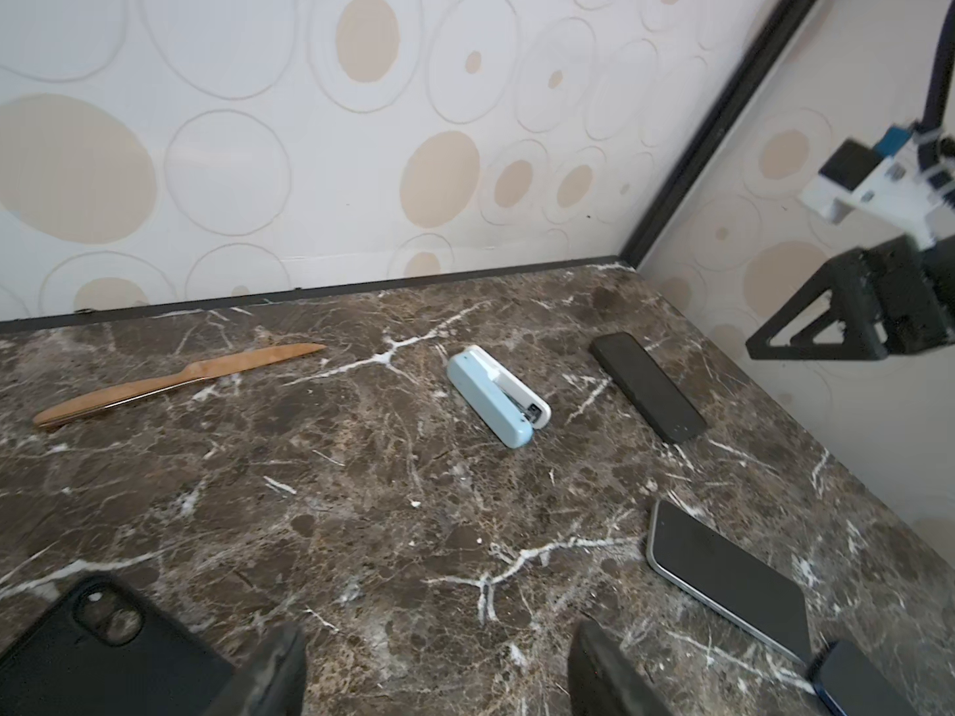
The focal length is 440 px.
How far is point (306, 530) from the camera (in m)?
0.31
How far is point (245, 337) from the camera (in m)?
0.41
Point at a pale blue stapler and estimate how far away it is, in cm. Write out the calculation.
Pixel: (496, 397)
Edges: (456, 354), (534, 432)
Span in pixels = sqrt((534 - 456)^2 + (432 - 354)^2) = 110 px
Actual span: about 10.2 cm
Depth = focal length * actual span / span in pixels = 440 * 10.2 / 110 = 40.8 cm
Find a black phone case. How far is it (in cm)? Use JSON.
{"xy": [97, 676], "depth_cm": 23.3}
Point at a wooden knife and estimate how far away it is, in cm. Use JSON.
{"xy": [178, 379], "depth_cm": 35.4}
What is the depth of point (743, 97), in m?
0.61
